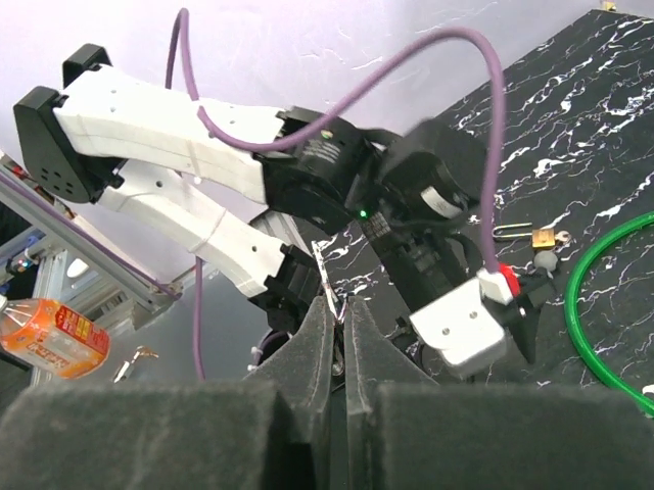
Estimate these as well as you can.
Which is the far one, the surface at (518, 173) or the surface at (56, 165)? the surface at (518, 173)
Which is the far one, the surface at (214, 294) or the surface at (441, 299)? the surface at (214, 294)
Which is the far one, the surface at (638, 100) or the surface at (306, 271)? the surface at (638, 100)
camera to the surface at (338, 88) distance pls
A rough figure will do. approximately 77 centimeters
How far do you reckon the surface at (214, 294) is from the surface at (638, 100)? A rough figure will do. approximately 74 centimeters
